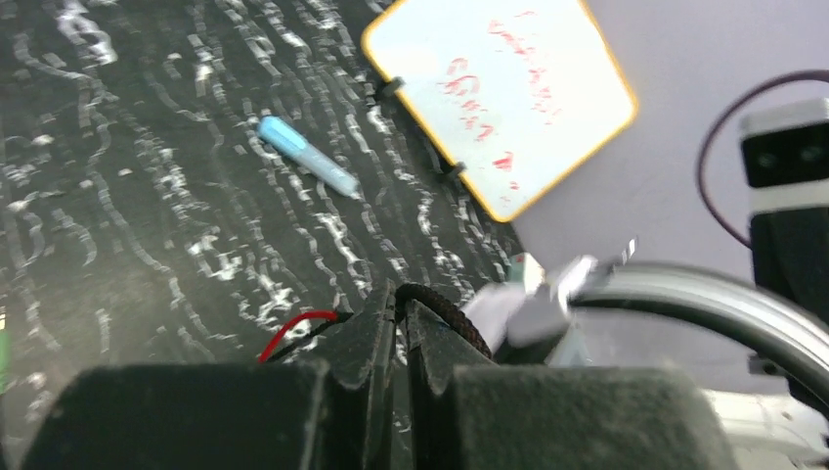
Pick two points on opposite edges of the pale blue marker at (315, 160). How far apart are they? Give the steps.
True span: about 12.5 cm
Edges: (261, 121), (358, 192)
Span in the image = sqrt((358 - 261)^2 + (192 - 121)^2) = 120 px
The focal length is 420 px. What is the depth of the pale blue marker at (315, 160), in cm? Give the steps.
Depth = focal length * true span / span in the image = 420 * 12.5 / 120 = 43.8 cm
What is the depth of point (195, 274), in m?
0.324
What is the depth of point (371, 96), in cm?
57.1
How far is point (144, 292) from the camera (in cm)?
29.4
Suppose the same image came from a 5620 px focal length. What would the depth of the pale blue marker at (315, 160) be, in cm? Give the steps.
Depth = focal length * true span / span in the image = 5620 * 12.5 / 120 = 585.4 cm
